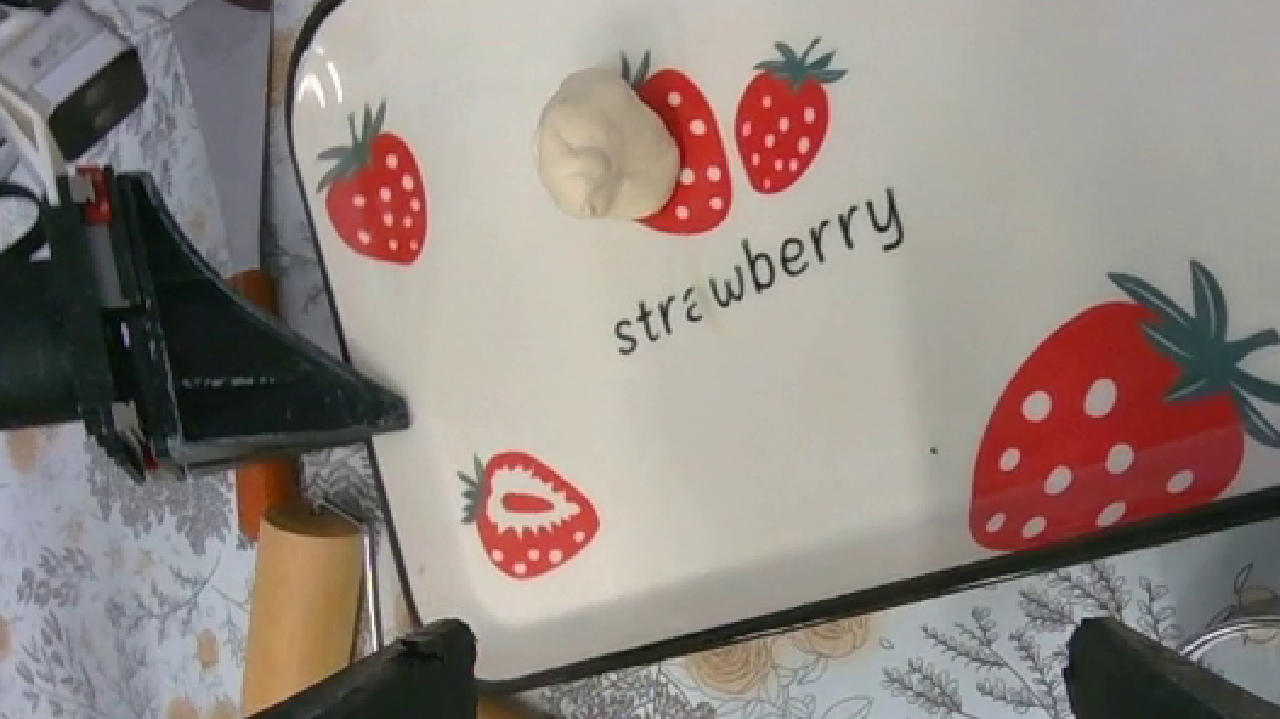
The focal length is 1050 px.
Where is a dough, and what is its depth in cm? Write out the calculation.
Position in the image: (605, 154)
Opposite edges: (551, 99), (654, 212)
Apparent size = √((654 − 551)² + (212 − 99)²) = 153 px
Physical size ≈ 4.4 cm
Depth = focal length × physical size ÷ apparent size = 1050 × 4.4 ÷ 153 = 30.2 cm
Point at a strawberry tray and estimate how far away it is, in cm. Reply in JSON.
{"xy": [1050, 304], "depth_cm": 27.0}
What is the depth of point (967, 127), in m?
0.275
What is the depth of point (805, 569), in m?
0.320
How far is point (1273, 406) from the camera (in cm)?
24.4
